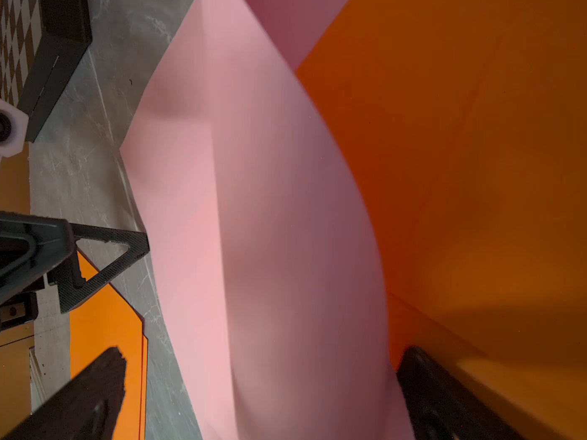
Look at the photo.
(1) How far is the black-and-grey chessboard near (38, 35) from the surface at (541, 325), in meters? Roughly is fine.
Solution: The surface at (541, 325) lies at a distance from the black-and-grey chessboard near (38, 35) of about 0.39 m.
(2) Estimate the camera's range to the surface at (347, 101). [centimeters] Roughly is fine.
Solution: From the lens, the surface at (347, 101) is about 11 cm away.
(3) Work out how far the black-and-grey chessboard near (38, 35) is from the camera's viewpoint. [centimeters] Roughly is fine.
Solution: The black-and-grey chessboard near (38, 35) has a depth from the camera of 23 cm.
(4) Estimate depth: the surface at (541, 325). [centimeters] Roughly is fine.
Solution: Looking through the camera, the surface at (541, 325) is about 9 cm away.
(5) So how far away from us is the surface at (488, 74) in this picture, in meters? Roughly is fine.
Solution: The depth of the surface at (488, 74) is 0.09 m.
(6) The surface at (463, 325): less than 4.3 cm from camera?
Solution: No.
